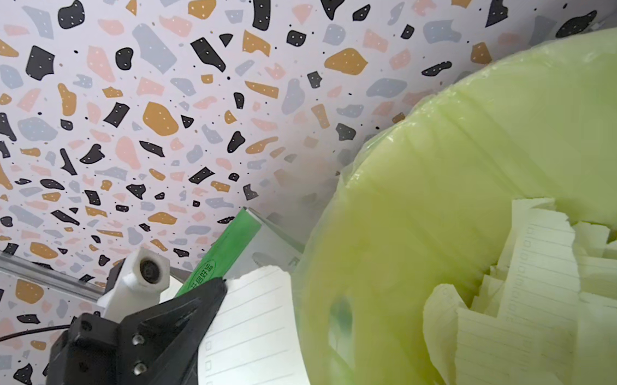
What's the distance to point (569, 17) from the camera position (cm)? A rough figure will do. 55
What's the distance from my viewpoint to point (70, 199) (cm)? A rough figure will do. 72
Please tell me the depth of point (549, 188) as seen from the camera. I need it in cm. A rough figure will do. 30
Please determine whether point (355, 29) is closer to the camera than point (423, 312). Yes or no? No.
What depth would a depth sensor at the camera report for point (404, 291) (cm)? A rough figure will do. 30
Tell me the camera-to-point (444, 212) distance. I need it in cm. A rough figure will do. 31
